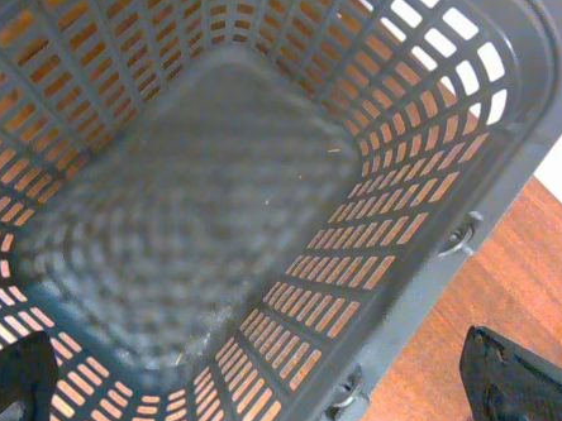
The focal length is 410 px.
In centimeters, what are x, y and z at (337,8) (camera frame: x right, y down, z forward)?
(4.8, -17.3, 35.0)

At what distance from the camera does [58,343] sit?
0.380 metres

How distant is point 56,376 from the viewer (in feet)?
0.307

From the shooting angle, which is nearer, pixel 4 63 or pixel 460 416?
pixel 4 63

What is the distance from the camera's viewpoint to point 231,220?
18.00 inches

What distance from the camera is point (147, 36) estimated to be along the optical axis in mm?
353

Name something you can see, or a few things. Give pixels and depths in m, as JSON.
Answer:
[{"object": "basket", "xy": [427, 118], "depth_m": 0.365}]

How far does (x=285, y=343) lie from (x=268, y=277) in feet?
0.538

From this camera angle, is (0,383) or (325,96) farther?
(325,96)

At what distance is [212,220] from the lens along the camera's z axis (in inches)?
17.86

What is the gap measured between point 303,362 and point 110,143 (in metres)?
0.328

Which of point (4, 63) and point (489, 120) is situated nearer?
point (4, 63)

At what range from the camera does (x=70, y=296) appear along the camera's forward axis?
0.417m

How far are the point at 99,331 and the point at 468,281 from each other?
1.436 ft

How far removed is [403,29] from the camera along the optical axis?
1.037 feet

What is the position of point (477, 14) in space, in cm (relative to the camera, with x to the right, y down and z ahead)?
(12.3, -12.3, 26.1)

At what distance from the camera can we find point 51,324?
1.322 ft

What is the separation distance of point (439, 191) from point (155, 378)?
0.334 m
